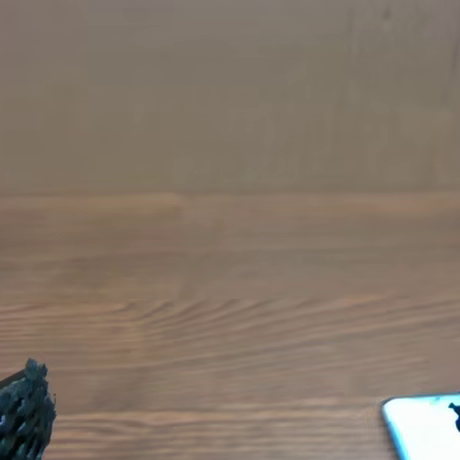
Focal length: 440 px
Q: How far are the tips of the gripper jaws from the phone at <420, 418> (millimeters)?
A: 229
